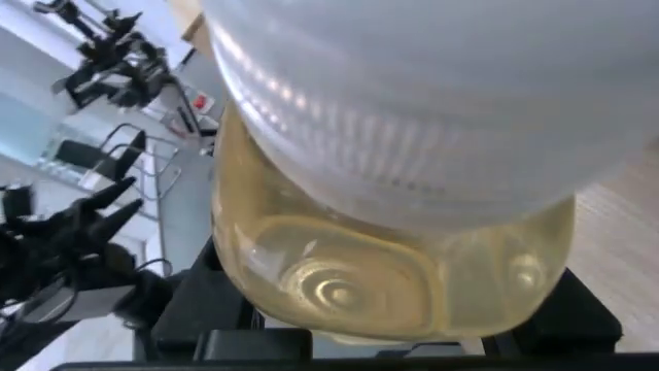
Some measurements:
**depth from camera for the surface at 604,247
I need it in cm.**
32.0 cm

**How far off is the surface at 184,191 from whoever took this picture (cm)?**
272.6 cm

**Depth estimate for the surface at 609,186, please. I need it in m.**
0.343 m

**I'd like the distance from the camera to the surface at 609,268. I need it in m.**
0.311 m

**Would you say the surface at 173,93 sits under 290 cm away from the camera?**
yes

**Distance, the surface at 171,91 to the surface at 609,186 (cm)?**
195.3 cm

